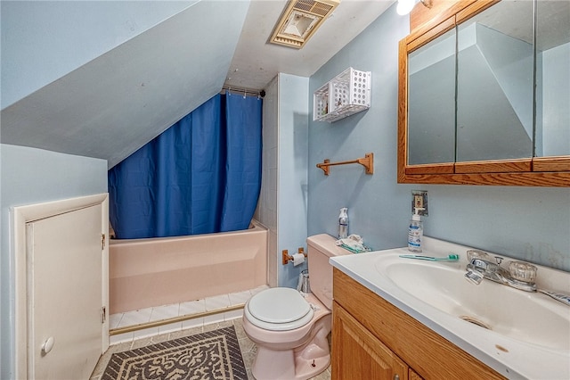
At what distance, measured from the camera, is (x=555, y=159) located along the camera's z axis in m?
0.59

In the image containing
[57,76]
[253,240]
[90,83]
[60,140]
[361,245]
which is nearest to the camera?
[57,76]

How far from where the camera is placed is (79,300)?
1.13 meters

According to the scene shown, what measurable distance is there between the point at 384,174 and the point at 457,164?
409 mm

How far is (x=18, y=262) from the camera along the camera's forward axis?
72cm

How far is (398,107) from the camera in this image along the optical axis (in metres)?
1.06

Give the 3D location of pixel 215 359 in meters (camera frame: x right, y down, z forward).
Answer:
(-0.43, 1.04, 1.41)

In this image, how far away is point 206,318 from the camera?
69.6 inches

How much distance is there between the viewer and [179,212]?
2.06 metres

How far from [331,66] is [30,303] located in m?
1.96

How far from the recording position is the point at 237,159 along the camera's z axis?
7.23ft

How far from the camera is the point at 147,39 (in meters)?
0.72

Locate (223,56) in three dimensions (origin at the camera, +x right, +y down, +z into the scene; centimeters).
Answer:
(-36, -79, 136)

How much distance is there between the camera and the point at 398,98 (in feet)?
3.48

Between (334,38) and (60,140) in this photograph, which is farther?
(334,38)

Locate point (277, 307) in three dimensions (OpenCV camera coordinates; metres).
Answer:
(-0.04, 0.67, 1.31)

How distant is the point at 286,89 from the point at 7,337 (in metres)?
1.99

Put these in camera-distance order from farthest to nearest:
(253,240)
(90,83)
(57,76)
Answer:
(253,240), (90,83), (57,76)

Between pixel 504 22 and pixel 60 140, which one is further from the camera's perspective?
pixel 60 140

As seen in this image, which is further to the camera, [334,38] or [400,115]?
[334,38]

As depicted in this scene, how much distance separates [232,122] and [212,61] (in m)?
0.86

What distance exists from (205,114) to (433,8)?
174 cm

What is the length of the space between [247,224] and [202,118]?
108cm
